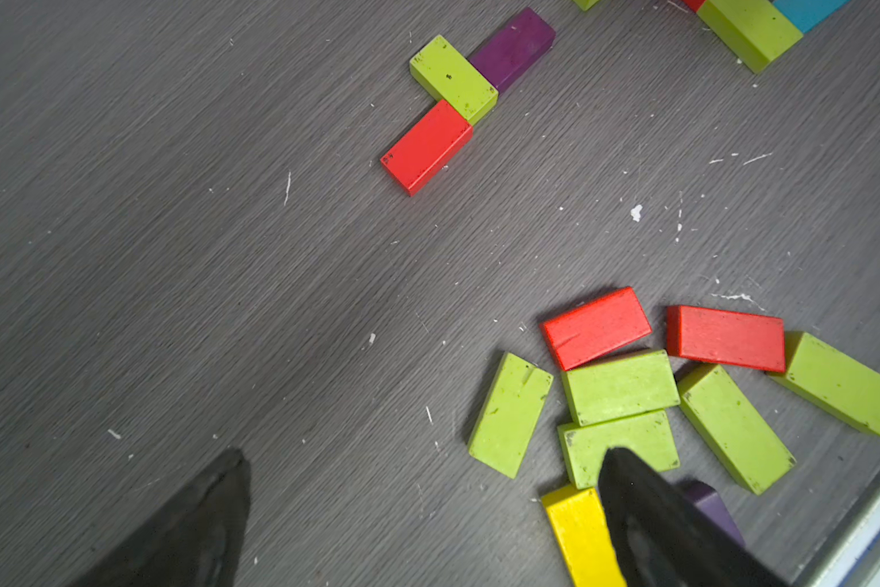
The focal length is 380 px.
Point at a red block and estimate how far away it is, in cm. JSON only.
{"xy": [609, 322], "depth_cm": 22.9}
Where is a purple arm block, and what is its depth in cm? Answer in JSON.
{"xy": [521, 40], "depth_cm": 26.9}
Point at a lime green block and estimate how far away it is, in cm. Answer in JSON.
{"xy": [828, 377], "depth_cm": 21.7}
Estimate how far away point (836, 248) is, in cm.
24.3
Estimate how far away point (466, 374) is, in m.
0.242
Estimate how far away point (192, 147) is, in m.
0.284
